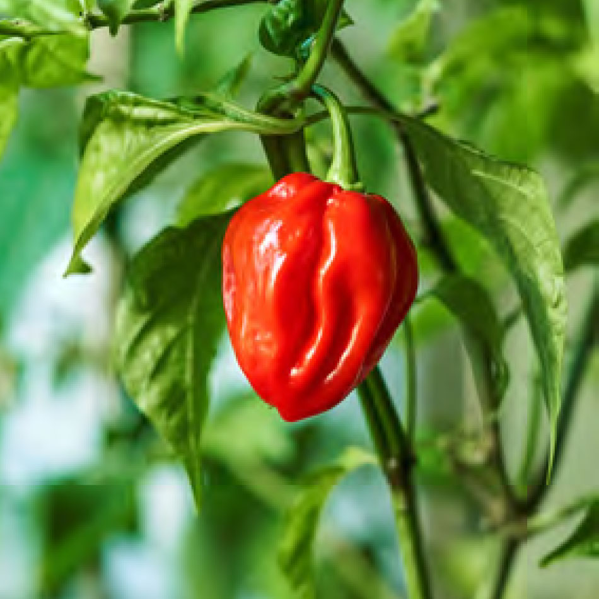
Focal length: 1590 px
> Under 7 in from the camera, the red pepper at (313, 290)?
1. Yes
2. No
2
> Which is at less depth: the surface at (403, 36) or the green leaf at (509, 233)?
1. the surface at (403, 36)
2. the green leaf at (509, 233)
2
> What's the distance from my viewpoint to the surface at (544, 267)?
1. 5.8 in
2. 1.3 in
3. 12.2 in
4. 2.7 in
3
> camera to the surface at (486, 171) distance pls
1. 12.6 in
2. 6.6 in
1
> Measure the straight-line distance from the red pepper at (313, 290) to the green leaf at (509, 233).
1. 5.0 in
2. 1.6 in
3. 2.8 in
2
